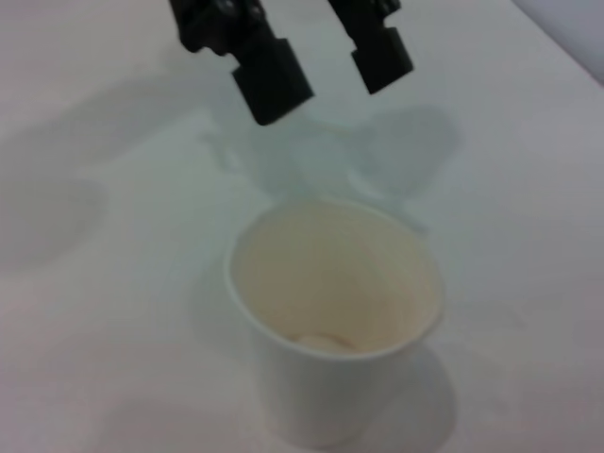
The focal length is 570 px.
Determine the distance from the point at (x=476, y=111) to the point at (x=102, y=165). Give it in cm. Answer in JSON. -> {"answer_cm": 26.5}
Determine the distance from the point at (x=213, y=383) to the point at (x=557, y=60). Give it in cm. Answer in JSON. -> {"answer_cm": 39.8}
Determine the distance from the point at (x=529, y=362) to the point at (x=528, y=38). Give it in cm. Answer in JSON. -> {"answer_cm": 33.9}
Camera distance of the point at (x=529, y=362) (cm)? Answer in JSON. -> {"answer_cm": 27.7}
Tell me the distance between the camera and the point at (x=557, y=60). Give it in cm. Answer in JSON. -> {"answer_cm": 48.4}
Does the point at (x=213, y=383) or the point at (x=81, y=94) sit farther from the camera? Answer in JSON. -> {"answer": "point at (x=81, y=94)"}
Is the gap between the camera and the point at (x=528, y=38) smaller than 40cm? Answer in JSON. -> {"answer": false}
